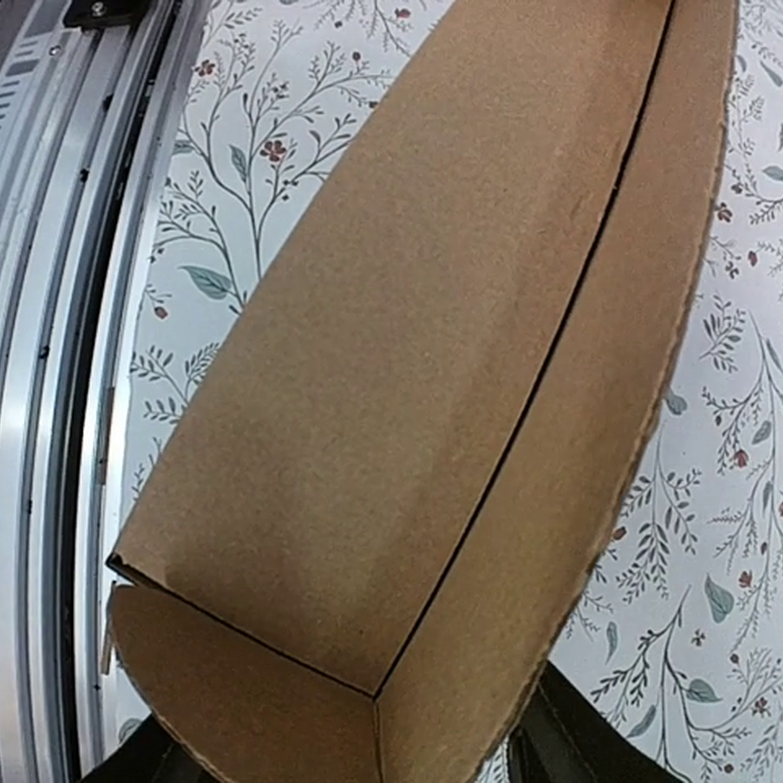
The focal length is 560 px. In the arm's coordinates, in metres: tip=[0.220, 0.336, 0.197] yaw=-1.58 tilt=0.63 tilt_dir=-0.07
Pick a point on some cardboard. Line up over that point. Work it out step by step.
Cardboard: pixel (366, 530)
Going straight down, the gripper lands at: (365, 651)
Gap right in the image ~ 0.001 m
Gap up in the image ~ 0.026 m
Image right, in the arm's axes = (cos(yaw), sin(yaw)) = (cos(-1.58), sin(-1.58)) = (-0.009, -1.000)
Image up, in the arm's axes = (-sin(yaw), cos(yaw)) = (1.000, -0.009)
Move = gap right * image right + gap up * image up = 0.001 * (-0.009, -1.000) + 0.026 * (1.000, -0.009) = (0.026, -0.001) m
Goal = tip + move = (0.220, 0.336) + (0.026, -0.001) = (0.246, 0.335) m
Length of the move = sqrt(0.026**2 + (-0.001)**2) = 0.026 m
Lined up already (within 0.02 m)? 0.026 >= 0.02, so no
